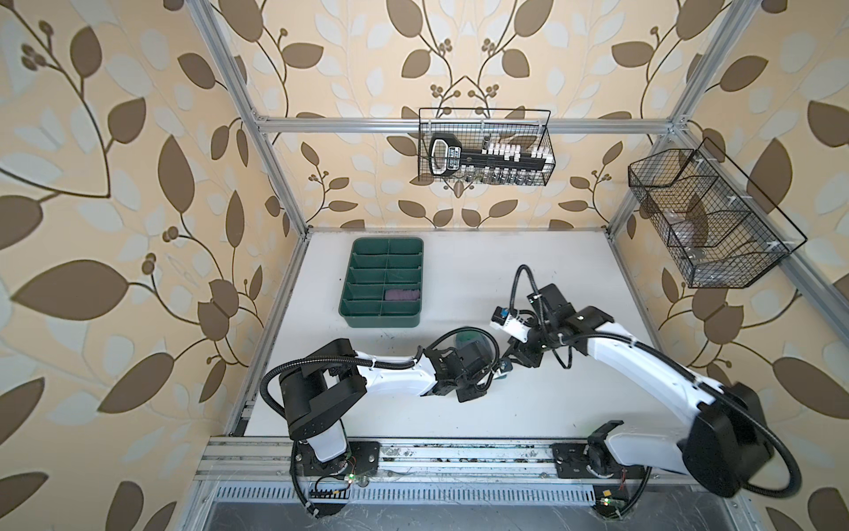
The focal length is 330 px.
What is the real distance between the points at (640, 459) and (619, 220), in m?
0.86
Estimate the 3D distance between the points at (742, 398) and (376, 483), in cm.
68.8
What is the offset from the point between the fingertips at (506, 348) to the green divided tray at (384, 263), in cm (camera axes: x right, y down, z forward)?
-34.8, -21.3, 22.6
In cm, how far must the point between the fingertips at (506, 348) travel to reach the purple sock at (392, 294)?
37.0
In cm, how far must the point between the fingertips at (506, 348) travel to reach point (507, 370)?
8.5
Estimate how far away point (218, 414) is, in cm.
81.5
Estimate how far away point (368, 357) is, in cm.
50.8
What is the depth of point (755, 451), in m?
0.43
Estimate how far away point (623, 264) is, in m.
1.18
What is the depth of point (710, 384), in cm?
44.0
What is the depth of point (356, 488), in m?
0.72
